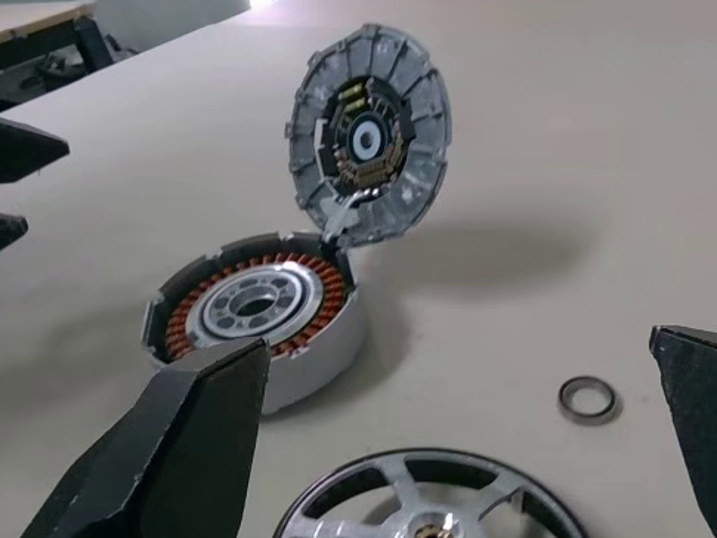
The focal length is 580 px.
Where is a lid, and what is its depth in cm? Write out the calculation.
Location: (368, 126)
Edge pixels: (356, 32), (382, 240)
Span in pixels = √((382 − 356)² + (240 − 32)²) = 210 px
Actual span ≈ 8.7 cm
Distance from the camera = focal length × actual span ÷ span in pixels = 580 × 8.7 ÷ 210 = 24.0 cm
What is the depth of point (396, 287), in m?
0.273
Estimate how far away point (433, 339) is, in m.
0.242
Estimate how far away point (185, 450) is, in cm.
6.9
